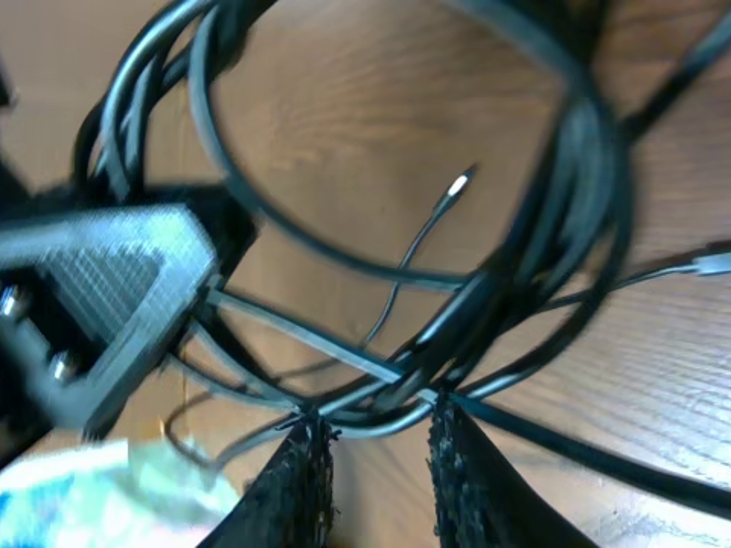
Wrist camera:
Question: For this image, determine the depth of the surface at (625, 413).
1) 4.4 inches 2) 9.1 inches
Answer: 2

Question: Work out how far the surface at (125, 189) is from the camera's viewpoint.
1) 4.8 inches 2) 7.4 inches
Answer: 1

Question: Determine whether the surface at (114, 306) or the surface at (335, 61) is closer to the camera.
1) the surface at (335, 61) 2) the surface at (114, 306)
Answer: 2

Question: Any idea how far the surface at (625, 413) is from the surface at (125, 189)?
1) 25.8 inches 2) 15.3 inches 3) 9.0 inches
Answer: 3

Question: Compare the depth of the surface at (212, 446) and the surface at (297, 66); which is closer to the camera?
1) the surface at (297, 66) 2) the surface at (212, 446)
Answer: 1

